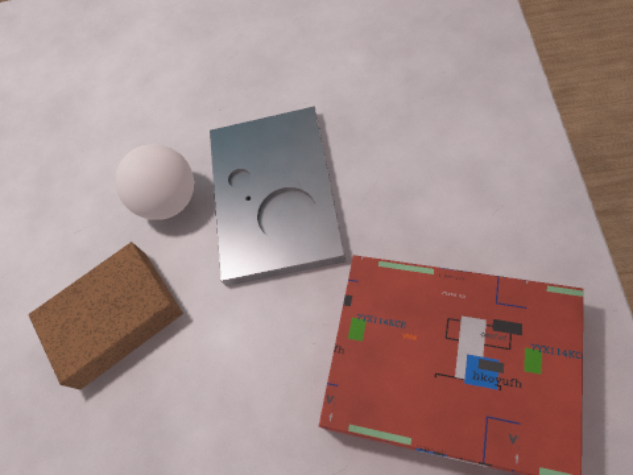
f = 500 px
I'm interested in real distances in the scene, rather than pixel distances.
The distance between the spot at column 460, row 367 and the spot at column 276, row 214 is 16.9 centimetres.
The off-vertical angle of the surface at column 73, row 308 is 90 deg.
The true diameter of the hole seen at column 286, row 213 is 4.5 centimetres.
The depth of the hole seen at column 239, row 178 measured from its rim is 0.4 centimetres.
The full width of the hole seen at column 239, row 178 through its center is 1.8 centimetres.
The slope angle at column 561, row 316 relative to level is 0 deg.
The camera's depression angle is 64 deg.
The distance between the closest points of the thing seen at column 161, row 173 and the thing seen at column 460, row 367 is 13.3 centimetres.
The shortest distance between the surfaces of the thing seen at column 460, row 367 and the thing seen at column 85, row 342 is 11.6 centimetres.
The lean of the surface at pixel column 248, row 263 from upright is 90 deg.
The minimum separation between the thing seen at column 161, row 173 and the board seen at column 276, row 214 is 1.5 centimetres.
